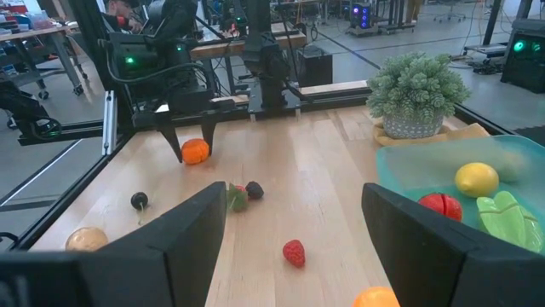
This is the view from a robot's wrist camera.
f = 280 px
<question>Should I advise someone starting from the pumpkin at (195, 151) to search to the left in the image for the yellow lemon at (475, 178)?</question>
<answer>no</answer>
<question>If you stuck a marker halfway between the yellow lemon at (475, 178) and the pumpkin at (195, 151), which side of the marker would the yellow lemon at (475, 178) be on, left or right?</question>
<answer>right</answer>
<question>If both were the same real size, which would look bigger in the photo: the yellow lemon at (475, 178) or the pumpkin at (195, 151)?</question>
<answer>the yellow lemon</answer>
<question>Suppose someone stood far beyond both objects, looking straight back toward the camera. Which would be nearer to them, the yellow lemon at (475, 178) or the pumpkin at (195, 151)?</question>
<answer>the pumpkin</answer>
